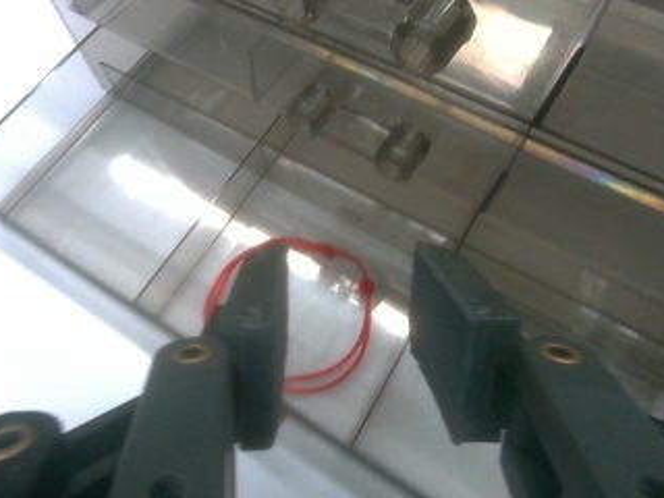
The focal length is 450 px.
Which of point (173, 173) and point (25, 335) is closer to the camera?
point (25, 335)

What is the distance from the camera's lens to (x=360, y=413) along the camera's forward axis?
13.5cm

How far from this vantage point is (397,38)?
0.079 meters

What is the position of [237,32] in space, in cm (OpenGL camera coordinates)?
(-2.4, 5.5, -11.3)

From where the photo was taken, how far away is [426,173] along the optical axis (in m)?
0.117

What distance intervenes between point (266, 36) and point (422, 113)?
4.2cm

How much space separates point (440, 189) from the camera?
11.9 cm

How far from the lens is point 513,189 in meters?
0.107

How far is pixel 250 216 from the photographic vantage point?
0.160 metres

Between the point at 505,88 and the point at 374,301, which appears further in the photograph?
the point at 374,301

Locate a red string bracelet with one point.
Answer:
[303,243]

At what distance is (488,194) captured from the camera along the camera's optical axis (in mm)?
112

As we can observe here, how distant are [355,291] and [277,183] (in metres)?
0.050

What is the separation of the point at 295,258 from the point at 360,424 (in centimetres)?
5.7

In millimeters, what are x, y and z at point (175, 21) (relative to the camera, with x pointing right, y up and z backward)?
(-44, 63, -122)

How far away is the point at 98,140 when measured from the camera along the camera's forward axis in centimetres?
17.2

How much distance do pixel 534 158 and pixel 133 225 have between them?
0.424 ft

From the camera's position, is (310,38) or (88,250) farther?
(88,250)
